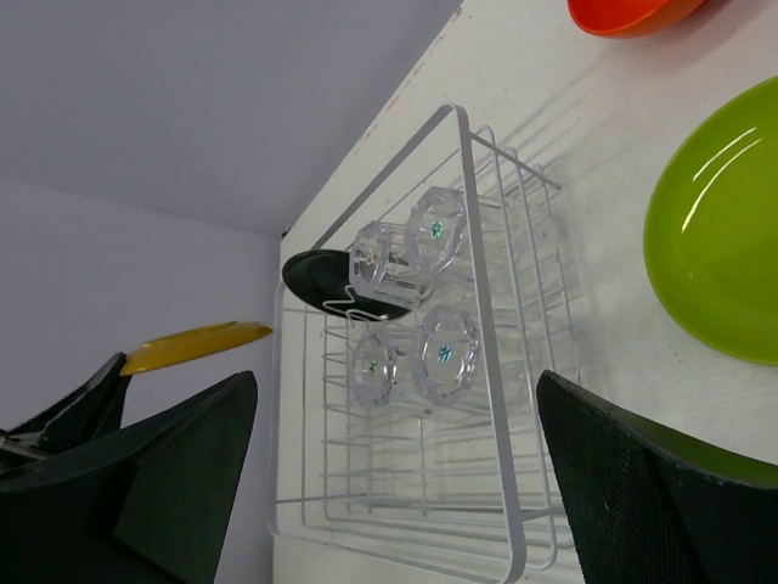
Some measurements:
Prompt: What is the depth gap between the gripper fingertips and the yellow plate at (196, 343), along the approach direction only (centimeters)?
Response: It's 13.4 centimeters.

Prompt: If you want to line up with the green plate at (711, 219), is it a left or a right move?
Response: Confirmed: right.

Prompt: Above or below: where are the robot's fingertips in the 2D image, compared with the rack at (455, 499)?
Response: In the 2D image, the robot's fingertips are above the rack at (455, 499).

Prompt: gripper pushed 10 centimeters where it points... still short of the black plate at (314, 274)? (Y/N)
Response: Y.

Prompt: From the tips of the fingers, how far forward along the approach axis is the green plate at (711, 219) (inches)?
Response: Something like 5.1 inches.

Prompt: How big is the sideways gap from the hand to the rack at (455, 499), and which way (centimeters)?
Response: Around 5.4 centimeters to the right.

